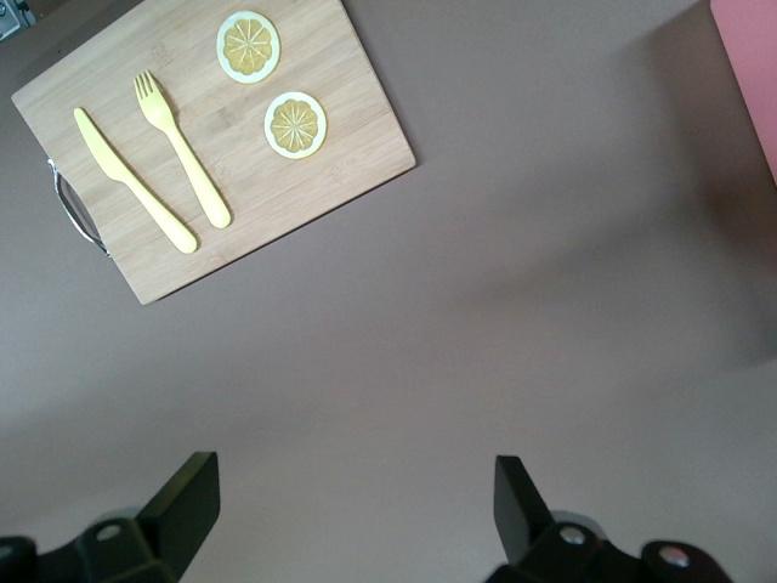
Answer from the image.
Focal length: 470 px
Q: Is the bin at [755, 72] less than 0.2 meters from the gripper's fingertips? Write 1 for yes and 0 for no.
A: 0
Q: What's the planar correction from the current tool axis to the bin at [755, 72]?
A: 0.300 meters to the right, 0.209 meters up
